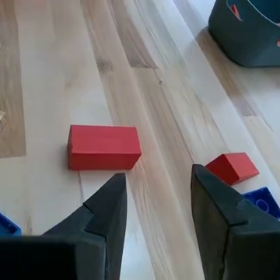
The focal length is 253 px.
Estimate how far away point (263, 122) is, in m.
0.334
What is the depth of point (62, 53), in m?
0.302
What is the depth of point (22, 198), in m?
0.200
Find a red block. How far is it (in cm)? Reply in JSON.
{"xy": [104, 146], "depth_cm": 21.2}
